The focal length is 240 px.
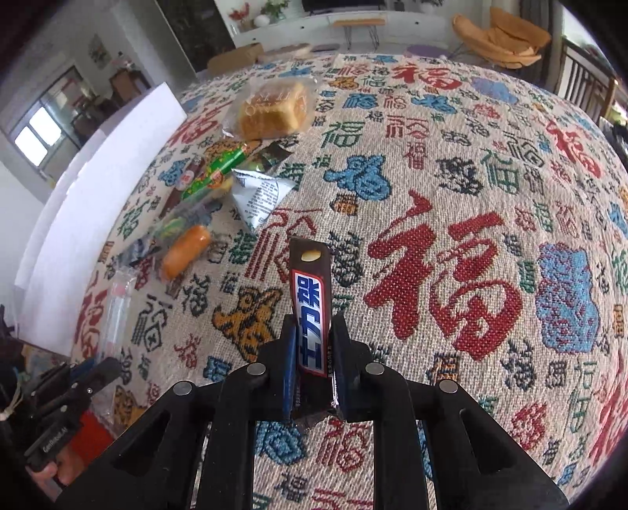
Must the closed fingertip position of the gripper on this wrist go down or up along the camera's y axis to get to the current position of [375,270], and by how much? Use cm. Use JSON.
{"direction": "up", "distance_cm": 2.9}

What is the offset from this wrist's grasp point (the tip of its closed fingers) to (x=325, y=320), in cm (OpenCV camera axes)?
(0.5, -1.0, -2.5)

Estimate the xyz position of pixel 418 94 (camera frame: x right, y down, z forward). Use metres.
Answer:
(0.145, -0.221, 0.245)

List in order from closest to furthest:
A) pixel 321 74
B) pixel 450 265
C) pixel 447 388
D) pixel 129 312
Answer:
pixel 447 388 < pixel 450 265 < pixel 129 312 < pixel 321 74

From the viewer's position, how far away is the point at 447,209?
0.165m

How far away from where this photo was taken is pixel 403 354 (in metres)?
0.131

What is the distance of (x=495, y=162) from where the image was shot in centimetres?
17.1

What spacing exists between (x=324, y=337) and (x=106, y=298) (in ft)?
0.928

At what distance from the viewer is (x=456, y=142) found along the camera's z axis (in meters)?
0.194

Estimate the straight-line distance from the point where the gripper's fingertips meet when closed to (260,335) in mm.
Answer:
46

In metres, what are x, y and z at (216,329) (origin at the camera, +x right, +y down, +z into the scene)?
(-0.070, 0.052, 0.167)

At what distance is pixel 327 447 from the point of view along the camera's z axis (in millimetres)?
115

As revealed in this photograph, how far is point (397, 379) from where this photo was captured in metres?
0.070

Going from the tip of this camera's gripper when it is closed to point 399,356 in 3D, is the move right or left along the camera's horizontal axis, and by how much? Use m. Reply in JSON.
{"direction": "right", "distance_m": 0.053}

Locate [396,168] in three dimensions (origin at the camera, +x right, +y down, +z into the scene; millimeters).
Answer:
(76, -81, 195)

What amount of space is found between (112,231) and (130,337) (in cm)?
19.2

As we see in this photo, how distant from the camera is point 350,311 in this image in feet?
0.497

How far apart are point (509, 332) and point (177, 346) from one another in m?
0.248

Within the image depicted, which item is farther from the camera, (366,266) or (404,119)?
(404,119)

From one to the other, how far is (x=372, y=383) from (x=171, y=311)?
0.182 metres

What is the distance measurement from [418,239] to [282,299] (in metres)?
0.106

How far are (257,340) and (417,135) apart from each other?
24.2 centimetres

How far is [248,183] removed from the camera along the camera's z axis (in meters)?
0.177

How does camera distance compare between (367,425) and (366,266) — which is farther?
(366,266)

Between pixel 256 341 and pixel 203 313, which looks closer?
pixel 256 341

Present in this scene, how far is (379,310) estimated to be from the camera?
147 millimetres

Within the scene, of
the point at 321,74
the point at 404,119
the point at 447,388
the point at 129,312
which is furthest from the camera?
the point at 321,74
